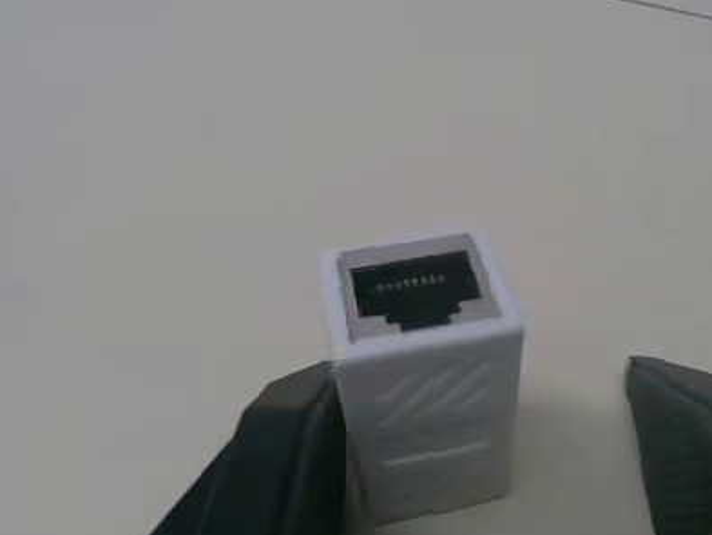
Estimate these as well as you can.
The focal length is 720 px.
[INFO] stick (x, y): Not found.
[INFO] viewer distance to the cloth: Cloth not visible.
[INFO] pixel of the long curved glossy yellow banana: Not visible.
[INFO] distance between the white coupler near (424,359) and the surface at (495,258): 16 millimetres.
